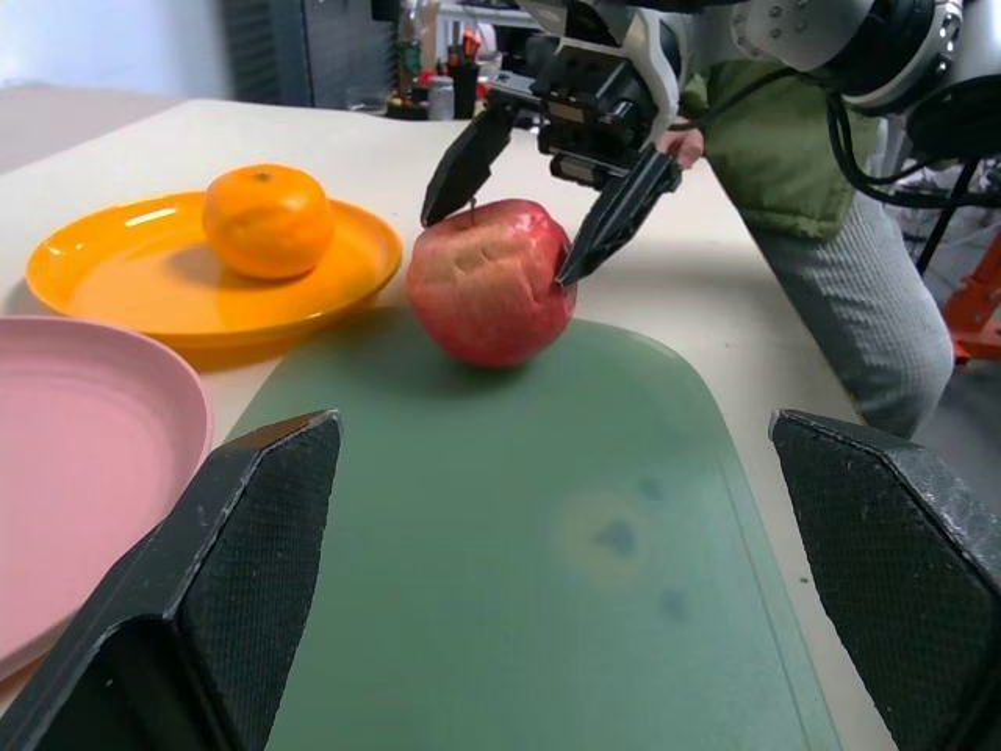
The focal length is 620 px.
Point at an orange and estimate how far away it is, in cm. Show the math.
Location: (266, 215)
Opposite edges: (204, 222), (333, 222)
Size in the image = 333 − 204 = 129 px
Physical size ≈ 7.1 cm
Depth = focal length × physical size ÷ size in the image = 620 × 7.1 ÷ 129 = 34.1 cm
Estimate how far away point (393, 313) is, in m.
0.342
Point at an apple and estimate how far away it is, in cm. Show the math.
Location: (485, 293)
Opposite edges: (468, 211), (522, 361)
Size in the image = √((522 − 468)² + (361 − 211)²) = 159 px
Physical size ≈ 7.1 cm
Depth = focal length × physical size ÷ size in the image = 620 × 7.1 ÷ 159 = 27.7 cm
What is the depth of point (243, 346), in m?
0.308
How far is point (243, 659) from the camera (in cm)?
6.5
